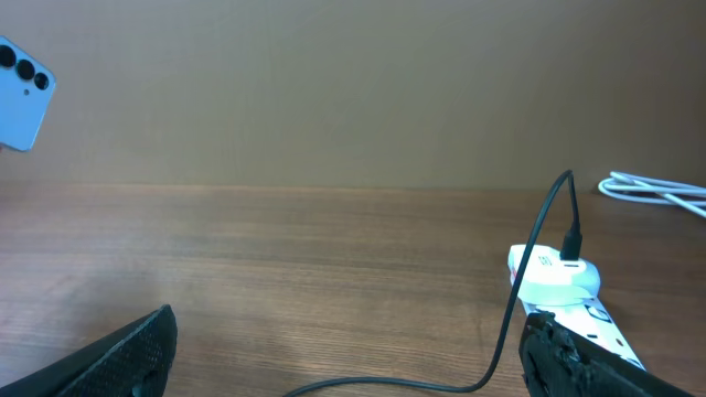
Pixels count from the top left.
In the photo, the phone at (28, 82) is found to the left of the gripper.
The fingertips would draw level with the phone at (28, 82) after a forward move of twenty centimetres.
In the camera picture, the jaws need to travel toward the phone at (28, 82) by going up.
